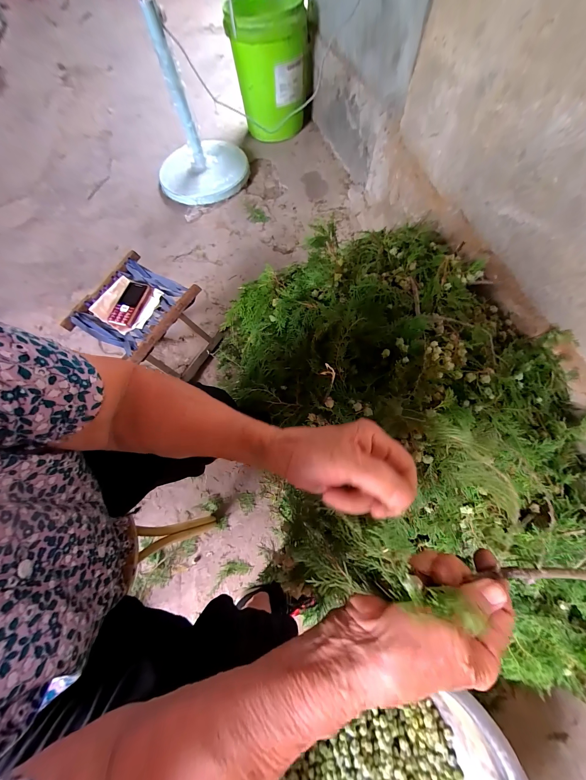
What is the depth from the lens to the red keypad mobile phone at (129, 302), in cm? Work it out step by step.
Opposite edges: (143, 284), (117, 326)
Physical span across the line of sight ~ 12.0 cm
Apparent span = sqrt((143 - 117)**2 + (326 - 284)**2) = 49 px
Focal length ~ 260 px
Depth = focal length * physical span / apparent span = 260 * 12.0 / 49 = 63.7 cm
